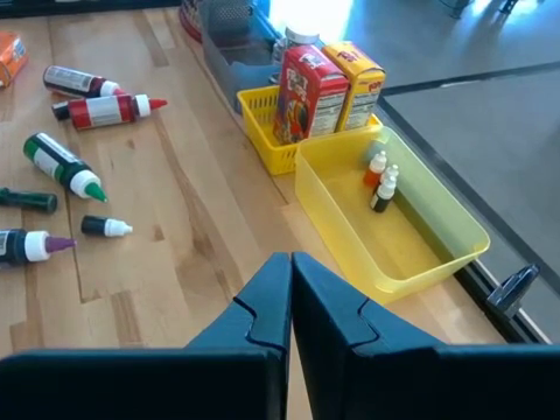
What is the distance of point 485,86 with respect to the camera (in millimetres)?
2360

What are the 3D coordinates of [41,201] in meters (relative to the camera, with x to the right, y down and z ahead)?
(-0.243, -0.009, 0.371)

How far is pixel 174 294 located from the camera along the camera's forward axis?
1.141 feet

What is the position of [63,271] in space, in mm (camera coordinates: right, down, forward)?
(-204, 58, 345)

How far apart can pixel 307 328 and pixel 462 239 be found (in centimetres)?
35.0

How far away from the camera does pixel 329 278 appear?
8.7cm

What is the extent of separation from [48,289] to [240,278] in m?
0.176

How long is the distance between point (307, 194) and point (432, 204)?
134 millimetres

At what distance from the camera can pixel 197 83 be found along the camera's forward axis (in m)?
0.565

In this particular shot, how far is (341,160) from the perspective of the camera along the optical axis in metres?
0.464

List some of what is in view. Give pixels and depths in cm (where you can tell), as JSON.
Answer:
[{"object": "yellow basket", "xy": [275, 145]}, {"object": "yellow tray", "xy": [415, 250], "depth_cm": 42.0}]

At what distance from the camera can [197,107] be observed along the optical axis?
20.72 inches

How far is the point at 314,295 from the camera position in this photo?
0.267 ft

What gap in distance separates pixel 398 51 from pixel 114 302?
8.593 ft

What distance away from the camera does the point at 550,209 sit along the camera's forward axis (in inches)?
68.78

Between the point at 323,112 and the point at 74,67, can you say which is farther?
the point at 74,67

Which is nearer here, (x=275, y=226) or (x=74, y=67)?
(x=275, y=226)

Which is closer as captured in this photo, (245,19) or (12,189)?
(12,189)
